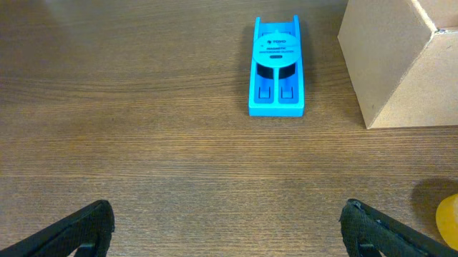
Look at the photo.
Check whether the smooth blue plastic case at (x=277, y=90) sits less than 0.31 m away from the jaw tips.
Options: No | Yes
Yes
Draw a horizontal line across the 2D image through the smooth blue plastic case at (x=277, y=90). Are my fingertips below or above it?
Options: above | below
below
